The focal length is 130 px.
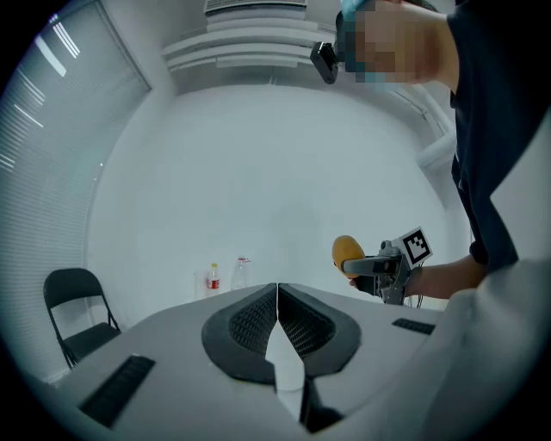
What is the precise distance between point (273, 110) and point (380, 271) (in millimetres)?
1290

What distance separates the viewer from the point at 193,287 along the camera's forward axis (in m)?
0.625

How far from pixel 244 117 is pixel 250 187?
2.202 feet

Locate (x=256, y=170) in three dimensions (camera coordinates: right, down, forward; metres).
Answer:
(-0.128, -0.313, 0.790)

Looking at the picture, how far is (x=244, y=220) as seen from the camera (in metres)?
0.721

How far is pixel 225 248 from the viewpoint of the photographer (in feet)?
2.241

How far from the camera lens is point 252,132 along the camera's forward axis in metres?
0.860

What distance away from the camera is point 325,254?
70.3cm

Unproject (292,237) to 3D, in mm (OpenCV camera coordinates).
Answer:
(89, 96, 714)

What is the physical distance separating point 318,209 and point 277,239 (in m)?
0.301

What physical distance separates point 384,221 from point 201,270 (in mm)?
1226

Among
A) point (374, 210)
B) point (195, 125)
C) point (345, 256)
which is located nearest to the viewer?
point (345, 256)

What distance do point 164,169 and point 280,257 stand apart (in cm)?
106.2

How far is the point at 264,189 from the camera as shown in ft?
2.507

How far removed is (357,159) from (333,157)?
215 millimetres

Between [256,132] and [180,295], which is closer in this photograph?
[180,295]

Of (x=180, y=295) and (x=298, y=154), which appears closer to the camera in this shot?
(x=180, y=295)

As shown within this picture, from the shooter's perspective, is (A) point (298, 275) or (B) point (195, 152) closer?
(A) point (298, 275)

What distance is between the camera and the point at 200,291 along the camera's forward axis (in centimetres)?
59.4

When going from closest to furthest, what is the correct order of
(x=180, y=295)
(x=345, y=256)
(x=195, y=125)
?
(x=345, y=256), (x=180, y=295), (x=195, y=125)

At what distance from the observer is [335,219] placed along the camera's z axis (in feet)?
2.453

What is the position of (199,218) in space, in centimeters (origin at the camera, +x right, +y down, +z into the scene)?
(-46.0, -1.1, 71.1)

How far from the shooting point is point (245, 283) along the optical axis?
648mm
